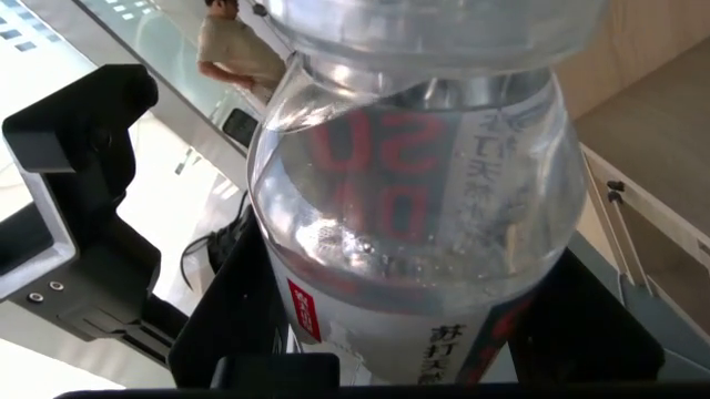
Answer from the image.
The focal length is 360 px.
**Question:** Of the angular black bracket at pixel <77, 211> and the point at <642, 300>, which is a longer way from the camera?
(A) the point at <642, 300>
(B) the angular black bracket at pixel <77, 211>
**Answer:** A

**Question:** Along the viewing direction, how far away is the point at <51, 246>?
(A) 42.1cm
(B) 14.5cm
(C) 20.7cm
(D) 29.5cm
**Answer:** C

**Question:** How far away from the viewer does the point at <108, 327> sit?
(A) 93.3cm
(B) 49.0cm
(C) 25.8cm
(D) 13.5cm
**Answer:** C

